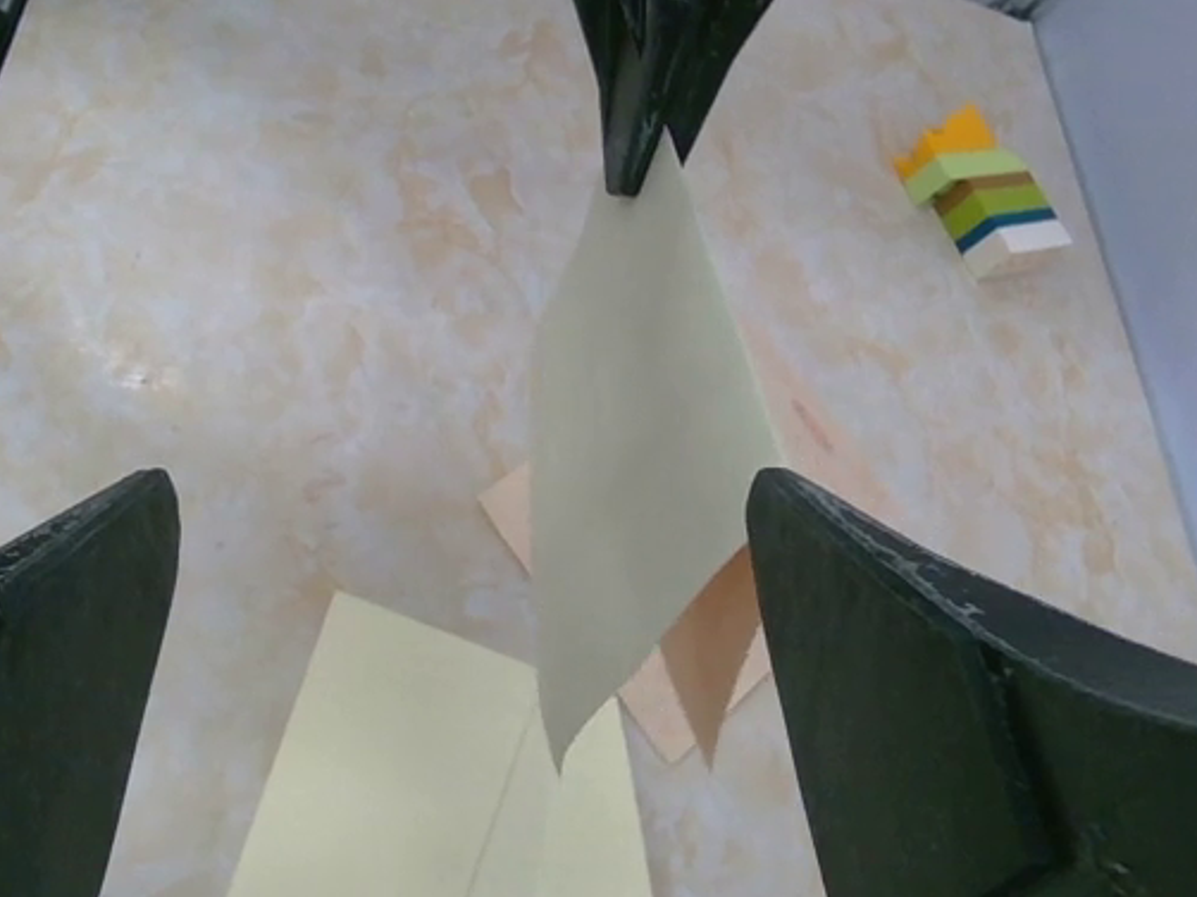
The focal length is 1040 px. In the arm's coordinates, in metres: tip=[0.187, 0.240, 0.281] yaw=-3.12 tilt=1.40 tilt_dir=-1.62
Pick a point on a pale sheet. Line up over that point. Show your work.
Pale sheet: at (654, 442)
Going straight down, the gripper lands at: (184, 762)
Offset right in the image ~ 0.056 m
Offset up in the image ~ 0.033 m
Image right, in the arm's axes = (cos(yaw), sin(yaw)) = (cos(-3.12), sin(-3.12)) = (-1.000, -0.022)
Image up, in the arm's axes = (-sin(yaw), cos(yaw)) = (0.022, -1.000)
Move = offset right * image right + offset up * image up = 0.056 * (-1.000, -0.022) + 0.033 * (0.022, -1.000) = (-0.055, -0.034) m
Target = tip + move = (0.187, 0.240) + (-0.055, -0.034) = (0.132, 0.206) m
Length of the move = sqrt((-0.055)**2 + (-0.034)**2) = 0.065 m
Lined up to begin with (within 0.02 m)? 0.065 >= 0.02, so no
